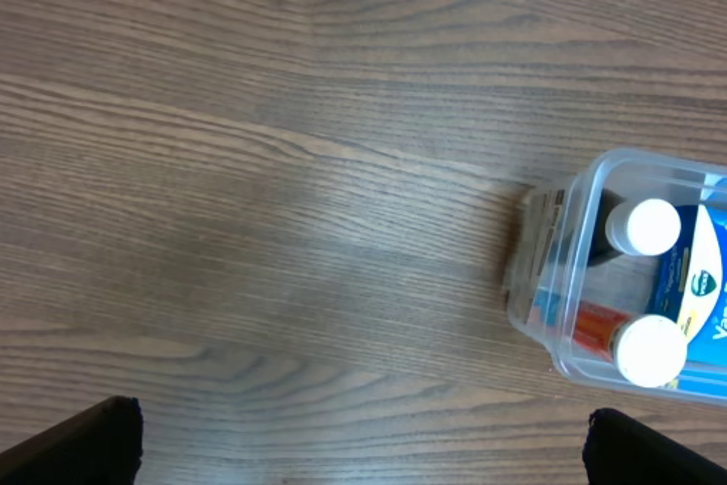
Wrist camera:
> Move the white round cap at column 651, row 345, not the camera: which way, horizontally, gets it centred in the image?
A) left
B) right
A)
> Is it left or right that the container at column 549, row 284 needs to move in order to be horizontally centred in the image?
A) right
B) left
B)
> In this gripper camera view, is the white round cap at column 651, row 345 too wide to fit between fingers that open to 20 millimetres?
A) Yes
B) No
A)
